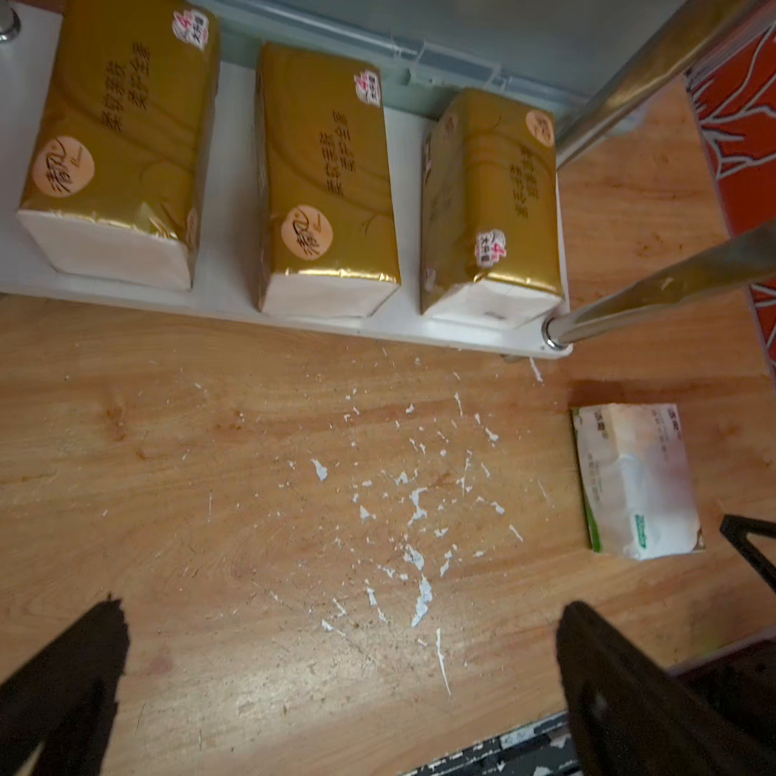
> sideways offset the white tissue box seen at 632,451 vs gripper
Something like 0.279 m to the right.
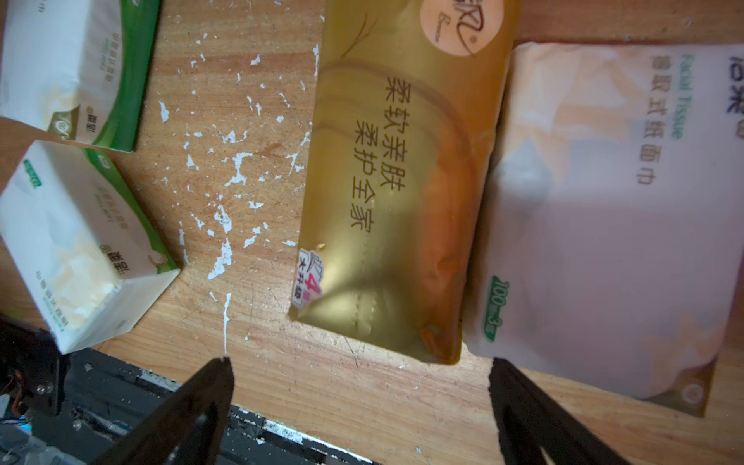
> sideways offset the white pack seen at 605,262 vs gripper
Something like 0.096 m to the right.
